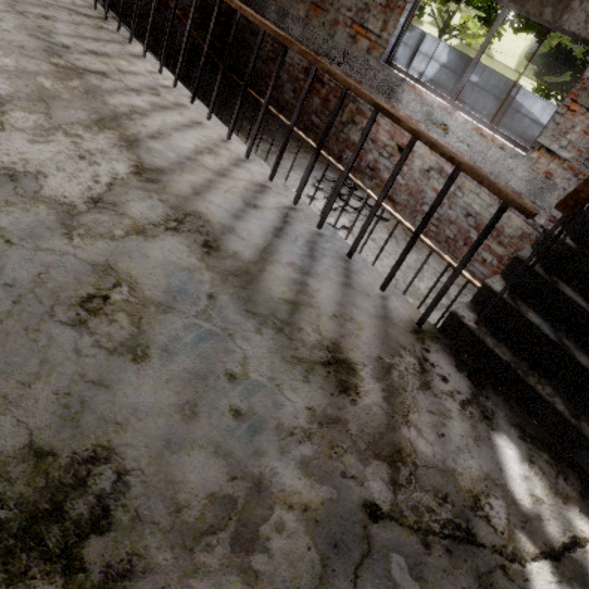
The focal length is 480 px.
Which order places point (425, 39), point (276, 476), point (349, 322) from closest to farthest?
1. point (276, 476)
2. point (349, 322)
3. point (425, 39)

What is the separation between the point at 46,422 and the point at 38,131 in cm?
171

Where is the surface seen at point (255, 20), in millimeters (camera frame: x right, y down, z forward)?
(-237, -1684, 2723)

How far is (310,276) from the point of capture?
2434mm

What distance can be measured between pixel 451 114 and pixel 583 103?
1.62m

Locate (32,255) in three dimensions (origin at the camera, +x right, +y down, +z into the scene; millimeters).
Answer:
(-1015, -162, 1880)

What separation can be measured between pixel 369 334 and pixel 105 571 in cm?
137

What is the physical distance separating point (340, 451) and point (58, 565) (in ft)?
2.93

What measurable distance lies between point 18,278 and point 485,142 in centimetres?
575

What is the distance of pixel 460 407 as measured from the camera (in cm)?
215

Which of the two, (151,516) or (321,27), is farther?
(321,27)

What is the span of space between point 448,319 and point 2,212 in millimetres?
2101

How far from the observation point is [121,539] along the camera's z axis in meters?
1.34

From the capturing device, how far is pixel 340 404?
1.92 metres

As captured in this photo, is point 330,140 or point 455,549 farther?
point 330,140

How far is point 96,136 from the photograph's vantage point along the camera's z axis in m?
2.64

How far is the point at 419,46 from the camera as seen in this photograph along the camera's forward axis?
74.0 ft

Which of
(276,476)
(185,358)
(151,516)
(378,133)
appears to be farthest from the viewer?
(378,133)

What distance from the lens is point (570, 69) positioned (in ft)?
73.1

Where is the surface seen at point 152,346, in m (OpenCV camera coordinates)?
(-0.51, 0.18, 1.79)

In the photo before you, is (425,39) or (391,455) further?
(425,39)

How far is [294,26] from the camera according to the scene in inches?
302

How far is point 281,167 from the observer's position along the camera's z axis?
7022 mm
